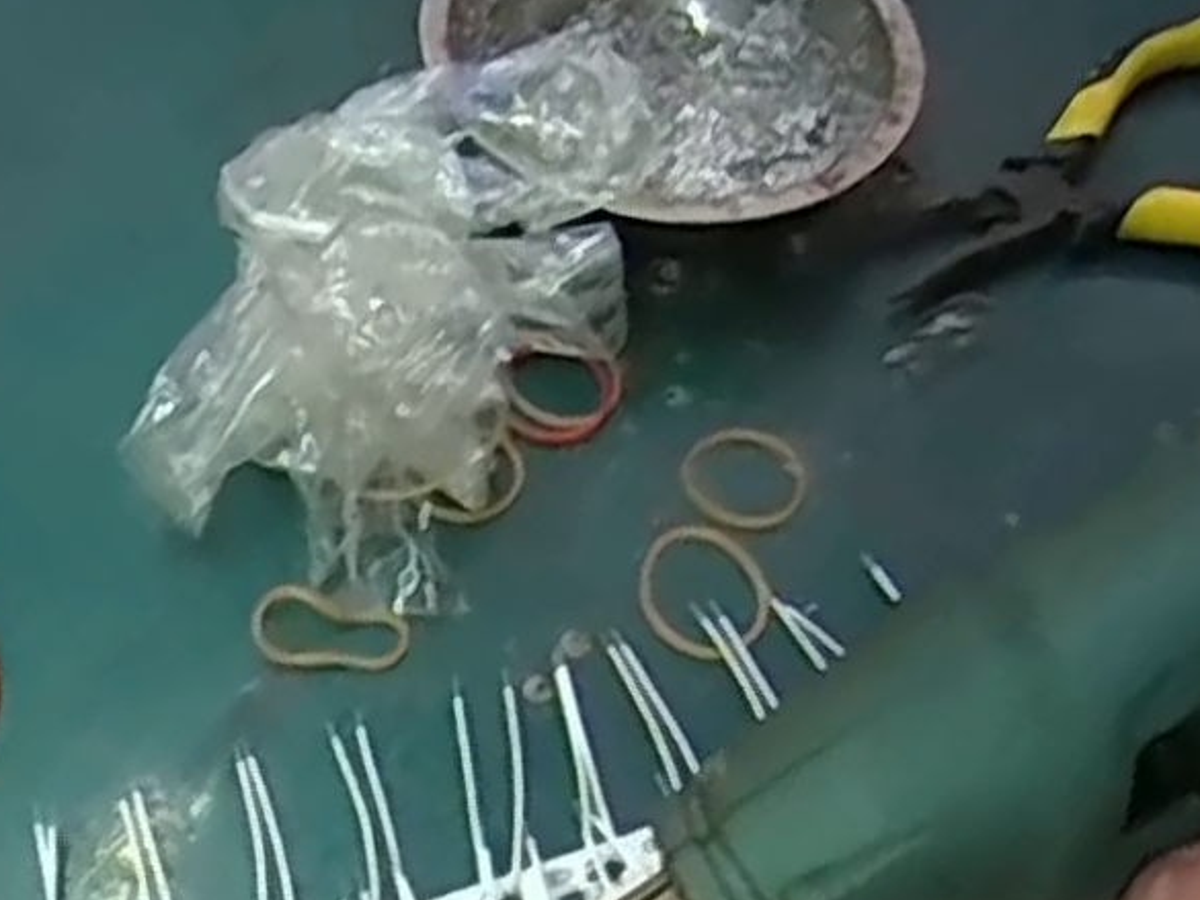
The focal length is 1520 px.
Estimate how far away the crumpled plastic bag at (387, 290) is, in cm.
34.9
